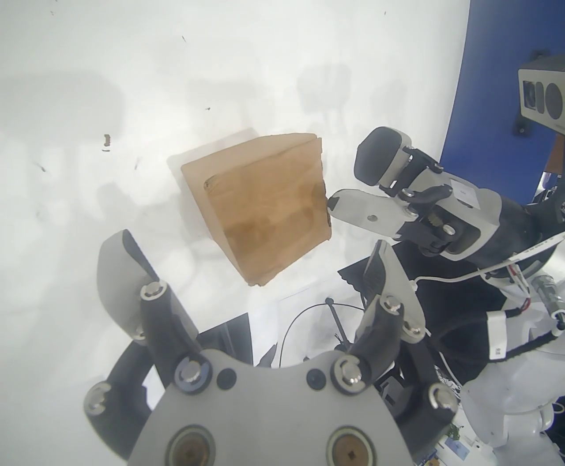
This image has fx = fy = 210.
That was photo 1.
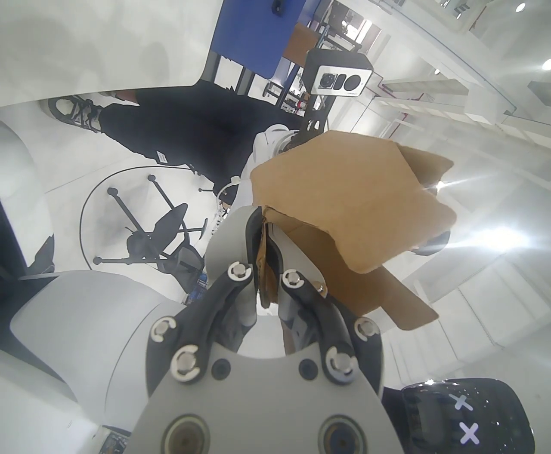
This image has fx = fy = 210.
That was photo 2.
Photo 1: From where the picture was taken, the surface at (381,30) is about 8.8 inches away.
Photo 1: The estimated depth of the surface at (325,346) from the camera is 73.6 inches.
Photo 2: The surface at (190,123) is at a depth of 28.8 inches.
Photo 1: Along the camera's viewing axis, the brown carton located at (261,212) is 5.0 inches out.
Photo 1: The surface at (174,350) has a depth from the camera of 2.4 inches.
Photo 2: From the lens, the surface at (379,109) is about 246.5 inches away.
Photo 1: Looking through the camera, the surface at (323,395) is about 2.1 inches away.
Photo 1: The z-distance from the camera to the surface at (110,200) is 6.1 inches.
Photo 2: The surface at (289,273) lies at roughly 3.6 inches from the camera.
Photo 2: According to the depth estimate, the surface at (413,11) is 152.3 inches from the camera.
